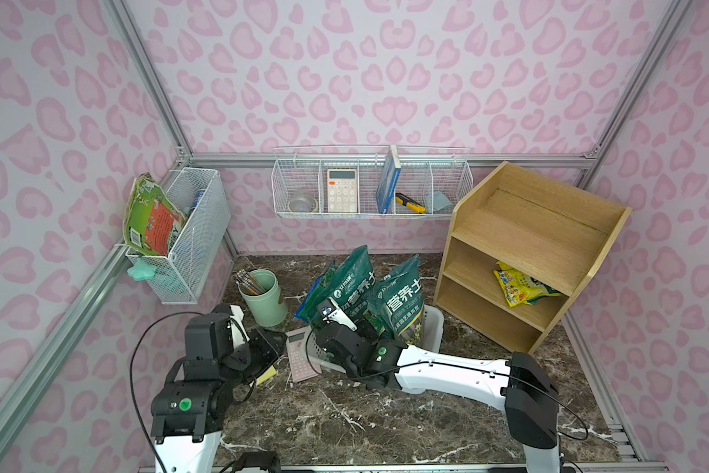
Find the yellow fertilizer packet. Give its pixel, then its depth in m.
(519, 288), 0.864 m
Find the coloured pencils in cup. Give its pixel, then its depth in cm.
(250, 284), 93.1 cm
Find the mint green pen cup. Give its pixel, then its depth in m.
(270, 309), 0.974 m
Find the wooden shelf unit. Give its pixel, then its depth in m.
(522, 247), 0.795 m
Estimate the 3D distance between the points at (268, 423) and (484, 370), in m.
0.612
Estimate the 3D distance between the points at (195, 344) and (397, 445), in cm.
56.5
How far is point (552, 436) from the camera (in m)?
0.465
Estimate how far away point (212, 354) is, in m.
0.466
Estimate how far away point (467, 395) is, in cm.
51.1
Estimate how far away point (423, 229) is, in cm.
119.2
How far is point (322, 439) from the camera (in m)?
0.819
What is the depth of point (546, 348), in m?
0.978
